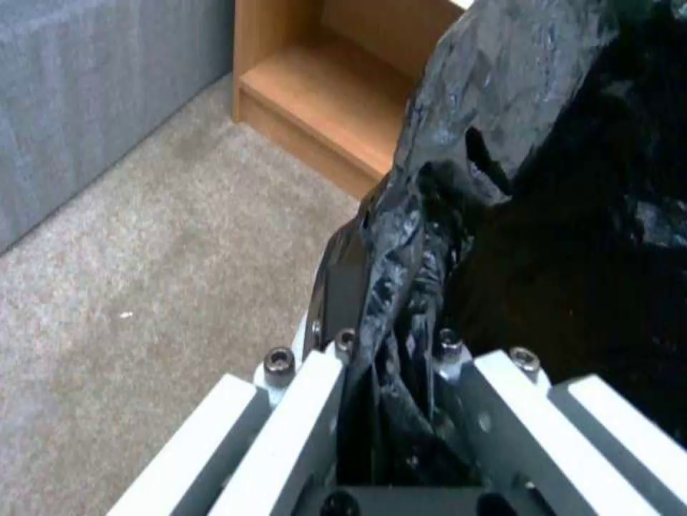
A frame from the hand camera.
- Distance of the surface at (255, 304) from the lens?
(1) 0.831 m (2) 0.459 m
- 2
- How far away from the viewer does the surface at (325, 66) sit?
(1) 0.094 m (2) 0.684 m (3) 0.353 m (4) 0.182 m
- 2
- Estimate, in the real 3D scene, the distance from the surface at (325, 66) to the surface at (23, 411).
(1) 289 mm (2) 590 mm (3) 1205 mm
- 2
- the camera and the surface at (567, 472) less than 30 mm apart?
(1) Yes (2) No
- 2
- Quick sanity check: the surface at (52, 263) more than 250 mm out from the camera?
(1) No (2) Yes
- 2
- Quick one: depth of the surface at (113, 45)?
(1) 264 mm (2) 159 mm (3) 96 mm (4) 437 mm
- 4
